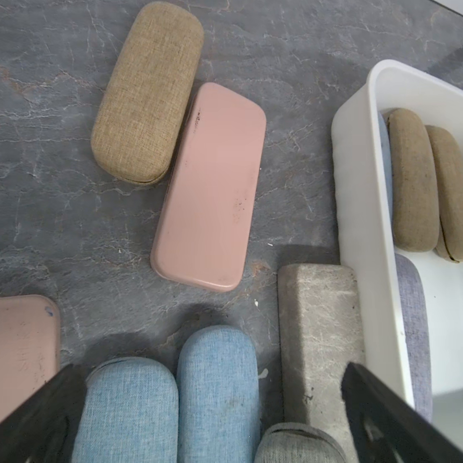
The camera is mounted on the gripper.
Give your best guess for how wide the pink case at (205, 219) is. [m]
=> 0.069 meters.
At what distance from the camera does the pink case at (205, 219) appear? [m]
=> 0.215 meters.
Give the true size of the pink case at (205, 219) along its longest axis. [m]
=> 0.160 meters.
